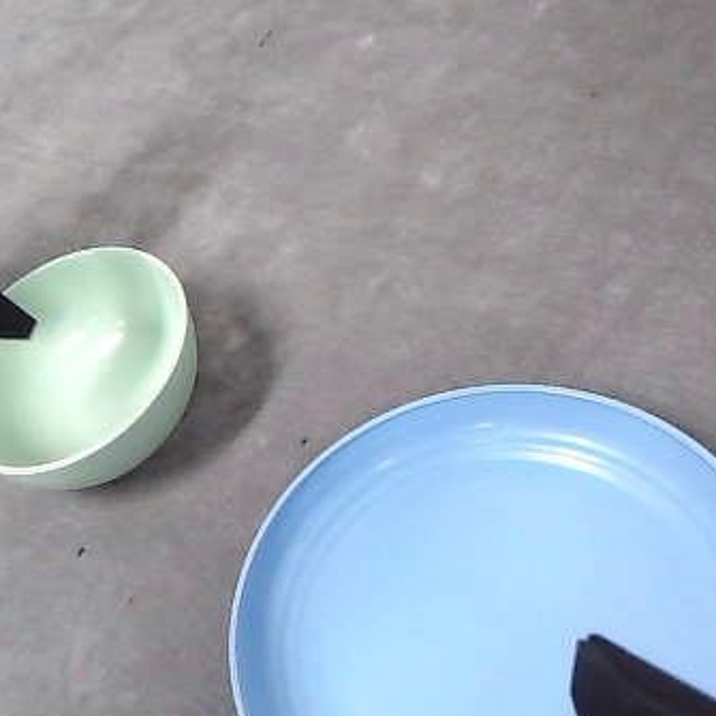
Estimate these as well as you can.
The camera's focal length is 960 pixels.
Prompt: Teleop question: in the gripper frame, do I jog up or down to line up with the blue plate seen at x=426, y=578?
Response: Down.

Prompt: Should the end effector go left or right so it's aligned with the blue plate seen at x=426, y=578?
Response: Right.

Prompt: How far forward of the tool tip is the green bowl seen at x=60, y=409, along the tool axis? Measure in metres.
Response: 0.384 metres.

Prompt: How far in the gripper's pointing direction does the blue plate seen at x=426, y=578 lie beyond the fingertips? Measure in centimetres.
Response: 23.4 centimetres.

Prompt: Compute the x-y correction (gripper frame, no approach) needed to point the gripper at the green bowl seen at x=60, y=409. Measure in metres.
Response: Left 0.085 metres, down 0.101 metres.

